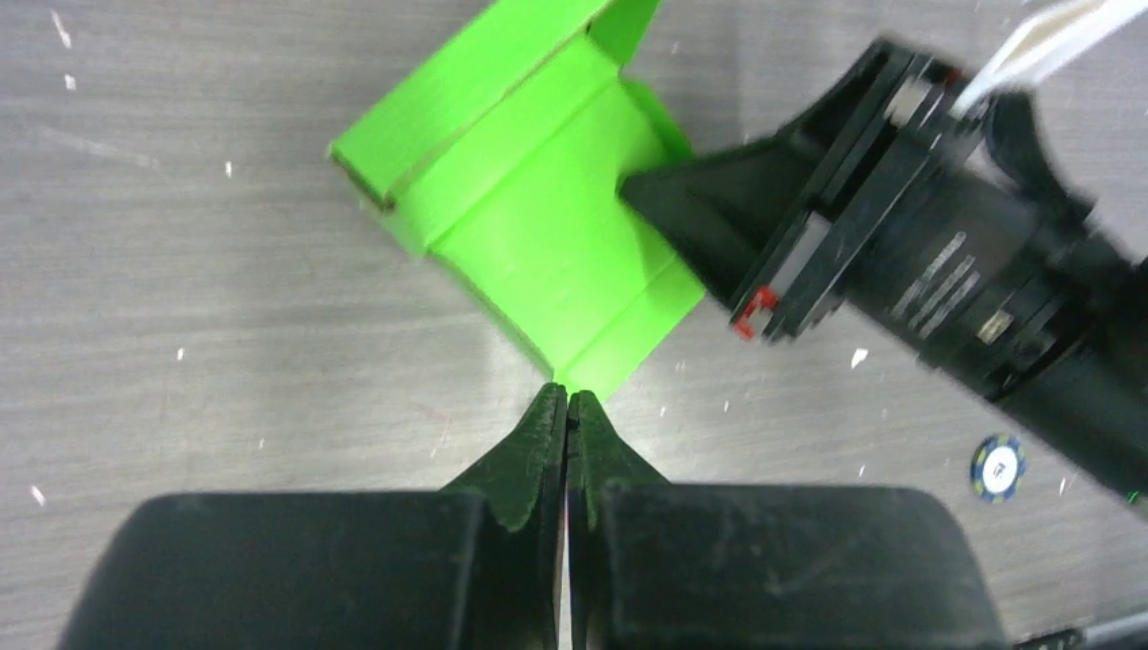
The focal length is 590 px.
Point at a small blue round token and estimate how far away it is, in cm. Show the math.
Location: (998, 459)
Opposite edges: (999, 435), (999, 501)
Size in the image = 501 - 435 = 66 px
Actual size: about 4.1 cm
Depth = focal length * actual size / size in the image = 590 * 4.1 / 66 = 36.7 cm
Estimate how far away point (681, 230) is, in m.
0.247
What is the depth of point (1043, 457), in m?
0.357
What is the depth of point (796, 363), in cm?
29.9
